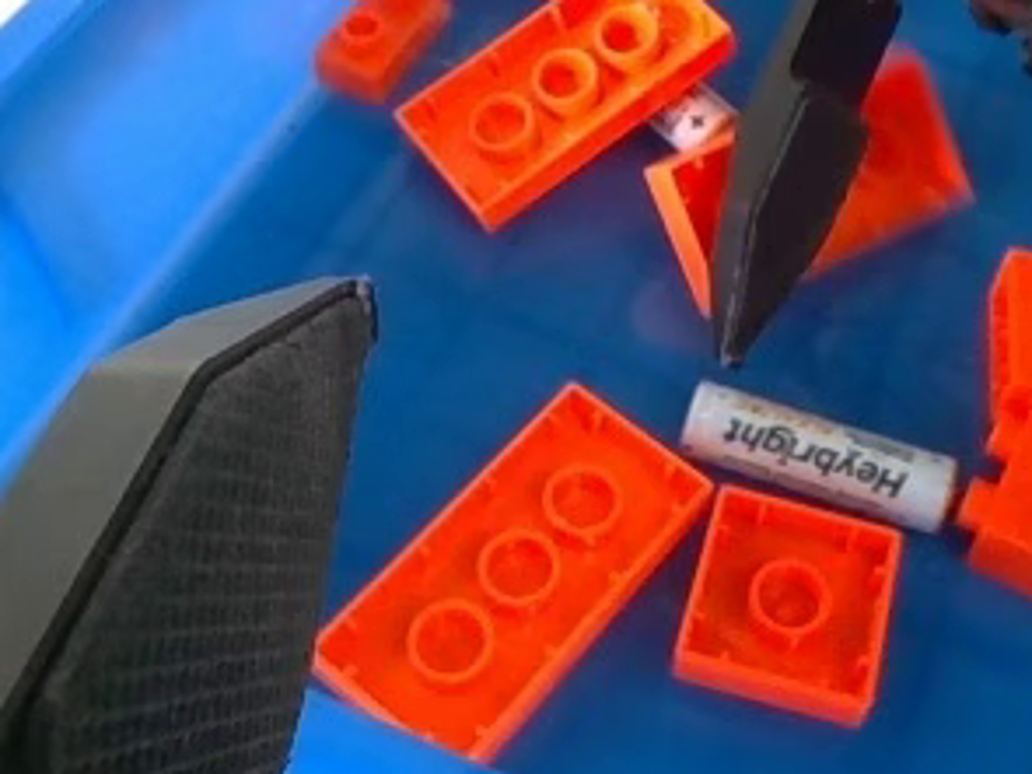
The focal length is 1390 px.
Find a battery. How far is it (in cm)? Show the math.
Location: (841, 464)
Endpoints: (686, 415), (949, 499)
Size in the image = √((949 − 686)² + (499 − 415)²) = 276 px
Actual size ≈ 4.4 cm
Distance = focal length × actual size / size in the image = 1390 × 4.4 / 276 = 22.2 cm
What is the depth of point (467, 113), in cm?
25.9
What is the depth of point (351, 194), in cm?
25.5
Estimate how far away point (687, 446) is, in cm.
22.6
